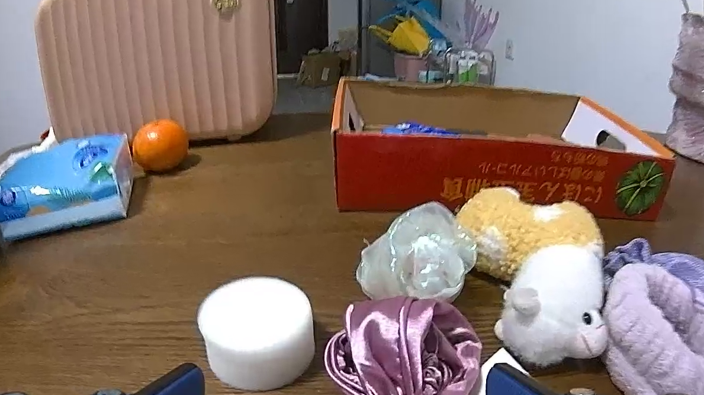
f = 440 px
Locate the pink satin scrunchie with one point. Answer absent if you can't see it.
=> (396,389)
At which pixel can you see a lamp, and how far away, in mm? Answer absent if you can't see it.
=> absent
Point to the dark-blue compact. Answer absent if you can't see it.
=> absent
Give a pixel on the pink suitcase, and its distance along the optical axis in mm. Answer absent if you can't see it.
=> (160,52), 447 mm
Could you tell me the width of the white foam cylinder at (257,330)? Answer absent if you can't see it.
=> 56 mm.
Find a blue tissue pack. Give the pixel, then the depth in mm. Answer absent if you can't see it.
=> (59,185), 335 mm
